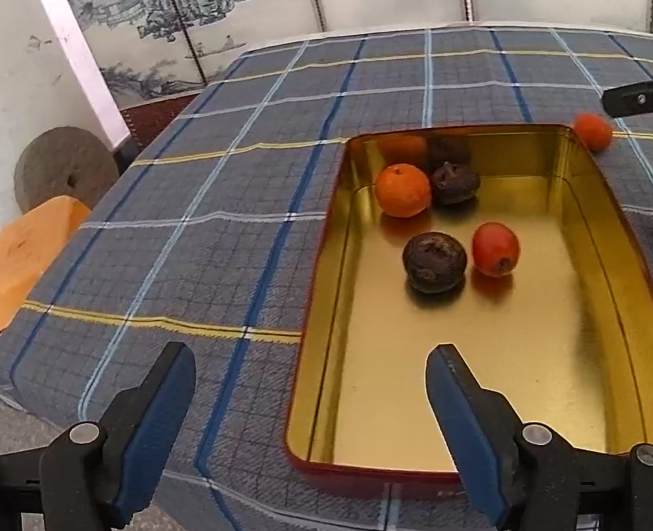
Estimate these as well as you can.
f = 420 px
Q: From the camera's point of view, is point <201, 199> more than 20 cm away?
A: yes
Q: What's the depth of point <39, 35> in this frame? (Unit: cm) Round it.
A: 119 cm
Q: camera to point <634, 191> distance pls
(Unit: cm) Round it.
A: 27 cm
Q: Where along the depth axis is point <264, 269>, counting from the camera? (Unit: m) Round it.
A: 0.30 m
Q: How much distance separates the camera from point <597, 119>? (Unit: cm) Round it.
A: 29 cm
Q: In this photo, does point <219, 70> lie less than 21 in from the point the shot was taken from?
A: no
